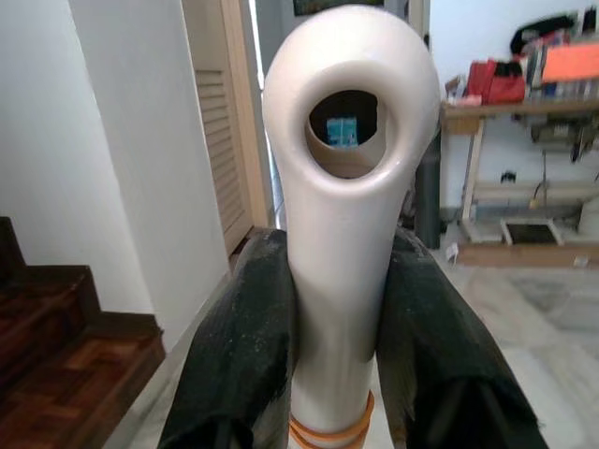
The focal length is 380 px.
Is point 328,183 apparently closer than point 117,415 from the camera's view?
Yes

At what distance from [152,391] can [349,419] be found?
3.808ft

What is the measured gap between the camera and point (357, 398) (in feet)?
0.304

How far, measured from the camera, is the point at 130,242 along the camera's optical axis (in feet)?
3.361

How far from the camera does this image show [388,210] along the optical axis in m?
0.066

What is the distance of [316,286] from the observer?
7.2cm

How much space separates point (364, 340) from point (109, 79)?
3.524 feet

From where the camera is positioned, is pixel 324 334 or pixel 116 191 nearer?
pixel 324 334

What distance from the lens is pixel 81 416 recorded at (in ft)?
2.809

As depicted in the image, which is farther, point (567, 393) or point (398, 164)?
point (567, 393)

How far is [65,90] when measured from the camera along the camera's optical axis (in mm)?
905

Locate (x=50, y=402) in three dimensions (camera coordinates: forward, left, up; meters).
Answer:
(0.892, 0.596, -0.426)

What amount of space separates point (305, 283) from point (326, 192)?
0.020m

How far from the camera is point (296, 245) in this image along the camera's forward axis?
0.234 feet

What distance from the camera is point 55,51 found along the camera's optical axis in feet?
2.882

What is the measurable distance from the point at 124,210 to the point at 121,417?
0.519 m

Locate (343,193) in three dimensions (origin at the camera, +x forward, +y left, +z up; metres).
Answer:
(0.062, -0.007, 0.005)

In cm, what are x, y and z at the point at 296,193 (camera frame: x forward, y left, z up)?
(6.7, 0.1, 0.5)

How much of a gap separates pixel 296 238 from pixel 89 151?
104.2cm

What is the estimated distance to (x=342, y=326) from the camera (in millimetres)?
76
